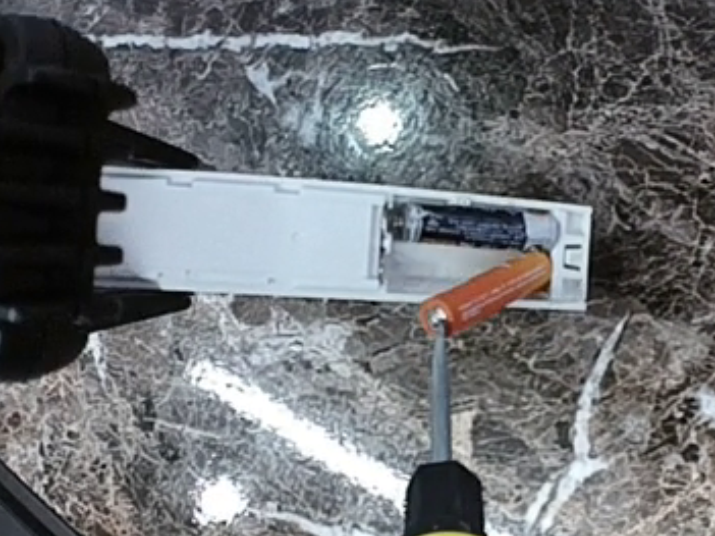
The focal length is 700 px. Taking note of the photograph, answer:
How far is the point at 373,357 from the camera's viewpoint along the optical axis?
226mm

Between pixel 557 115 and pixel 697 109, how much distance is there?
0.044m

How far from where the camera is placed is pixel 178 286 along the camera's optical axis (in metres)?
0.163

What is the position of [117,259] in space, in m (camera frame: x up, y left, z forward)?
(0.002, 0.056, 0.157)

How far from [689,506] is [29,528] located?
0.277 m

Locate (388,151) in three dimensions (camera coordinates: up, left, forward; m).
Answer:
(0.038, -0.010, 0.230)

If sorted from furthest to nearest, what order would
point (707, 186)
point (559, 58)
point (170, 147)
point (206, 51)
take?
1. point (206, 51)
2. point (559, 58)
3. point (707, 186)
4. point (170, 147)

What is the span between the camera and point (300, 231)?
0.168 metres

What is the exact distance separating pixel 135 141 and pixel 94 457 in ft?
0.544

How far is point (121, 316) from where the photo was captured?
0.514 feet

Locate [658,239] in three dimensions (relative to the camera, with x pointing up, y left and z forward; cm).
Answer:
(0.9, -8.9, 19.5)

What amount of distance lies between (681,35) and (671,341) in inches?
3.80

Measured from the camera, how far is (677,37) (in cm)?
19.6

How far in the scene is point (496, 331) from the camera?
0.212m

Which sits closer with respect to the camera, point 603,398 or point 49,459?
point 603,398

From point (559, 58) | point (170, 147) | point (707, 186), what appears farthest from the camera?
point (559, 58)

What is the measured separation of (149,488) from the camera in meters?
0.258

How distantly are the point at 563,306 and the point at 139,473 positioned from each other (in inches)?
6.96

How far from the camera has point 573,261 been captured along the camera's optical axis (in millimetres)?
183

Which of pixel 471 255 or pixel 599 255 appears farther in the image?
pixel 599 255

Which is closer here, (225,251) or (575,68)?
(225,251)

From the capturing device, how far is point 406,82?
230 millimetres

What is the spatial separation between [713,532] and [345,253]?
0.138 meters
